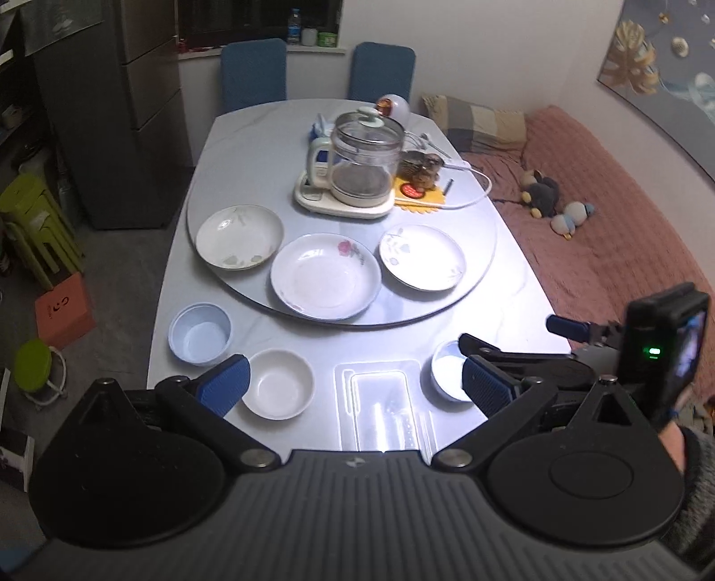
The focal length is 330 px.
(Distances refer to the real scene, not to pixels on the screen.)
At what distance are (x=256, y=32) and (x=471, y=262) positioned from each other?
1749 mm

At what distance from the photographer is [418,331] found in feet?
2.047

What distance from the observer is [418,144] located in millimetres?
1023

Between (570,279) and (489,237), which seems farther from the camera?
(570,279)

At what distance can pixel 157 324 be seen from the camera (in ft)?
1.822

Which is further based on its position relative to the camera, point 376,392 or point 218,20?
point 218,20

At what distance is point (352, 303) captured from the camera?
596mm

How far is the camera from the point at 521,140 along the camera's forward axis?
185.7 centimetres

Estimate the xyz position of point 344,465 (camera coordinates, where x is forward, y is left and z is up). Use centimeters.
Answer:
(5.8, 0.3, -3.6)

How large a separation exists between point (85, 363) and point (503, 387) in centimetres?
170.8

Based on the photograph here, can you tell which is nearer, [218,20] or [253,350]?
[253,350]

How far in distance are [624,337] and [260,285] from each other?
0.576m

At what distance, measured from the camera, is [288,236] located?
70.3 cm

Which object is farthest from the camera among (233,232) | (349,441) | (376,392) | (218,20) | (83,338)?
(218,20)

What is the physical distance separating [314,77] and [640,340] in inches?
78.64

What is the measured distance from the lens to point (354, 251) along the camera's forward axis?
661 mm

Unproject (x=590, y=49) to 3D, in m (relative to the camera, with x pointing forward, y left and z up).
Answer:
(1.353, -1.498, 1.491)

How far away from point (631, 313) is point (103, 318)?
6.004 ft

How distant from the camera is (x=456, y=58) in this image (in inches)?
64.09

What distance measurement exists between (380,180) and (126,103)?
1.266 meters

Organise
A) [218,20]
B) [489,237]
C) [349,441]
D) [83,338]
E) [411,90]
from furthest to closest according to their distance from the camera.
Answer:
[411,90] > [218,20] > [83,338] > [489,237] > [349,441]

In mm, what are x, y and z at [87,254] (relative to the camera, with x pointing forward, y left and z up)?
(1496, 1588, 156)

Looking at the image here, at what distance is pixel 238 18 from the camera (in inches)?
53.77
